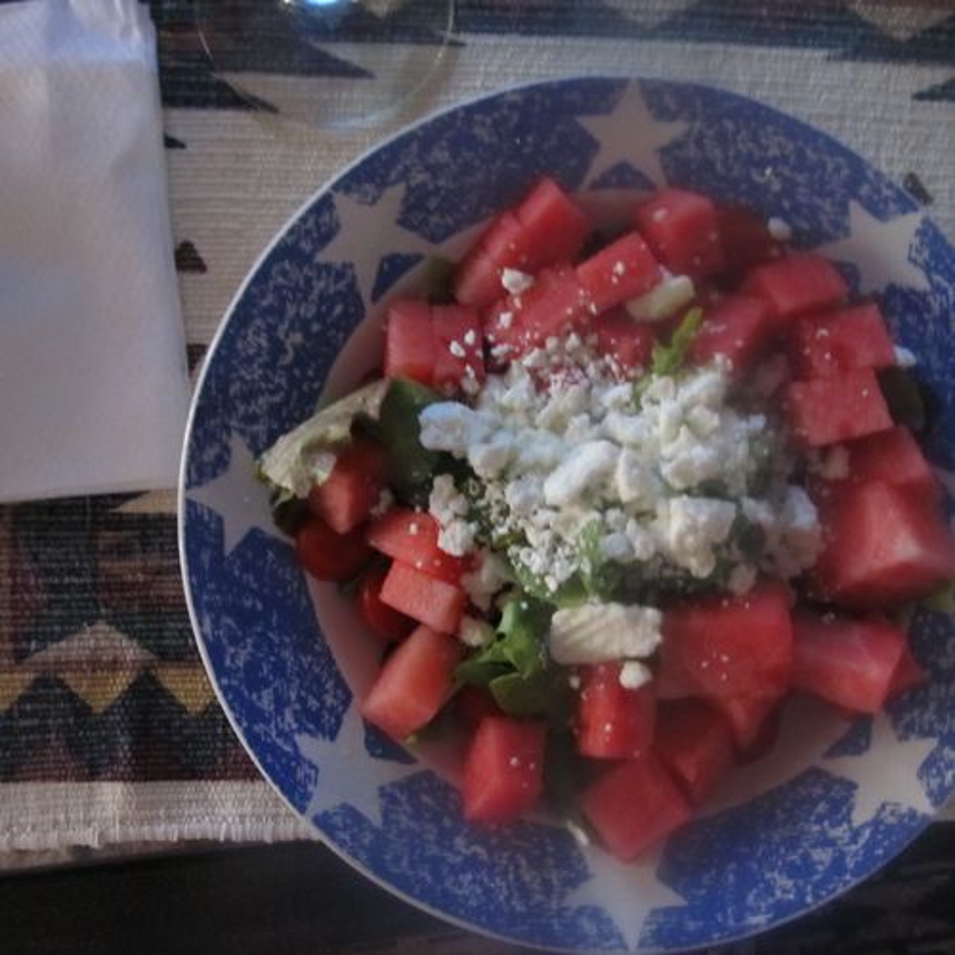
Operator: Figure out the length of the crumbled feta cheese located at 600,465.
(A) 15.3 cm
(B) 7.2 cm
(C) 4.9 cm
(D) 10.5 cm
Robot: (D)
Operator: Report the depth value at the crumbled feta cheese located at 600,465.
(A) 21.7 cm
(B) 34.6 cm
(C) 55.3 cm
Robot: (C)
